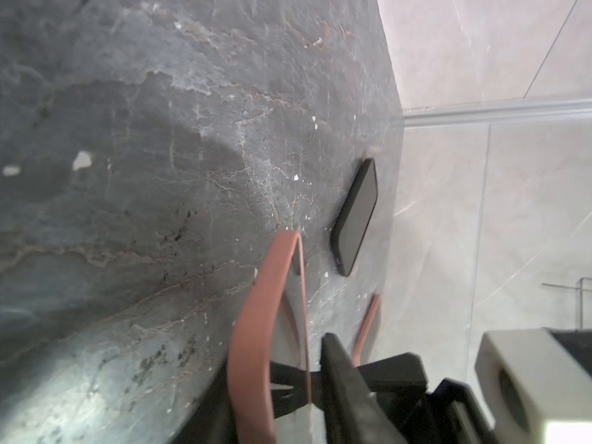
Tell me the distance from the viewpoint to pixel [421, 191]. 25.9 inches
camera to pixel [27, 154] distance pls 2.6 inches
How much distance separates the camera from pixel [532, 100]? 21.4 inches
From the camera, how far is pixel [276, 34]? 6.0 inches
Could you estimate how much farther pixel [440, 313] is from the camera than pixel [152, 137]? 20.4 inches
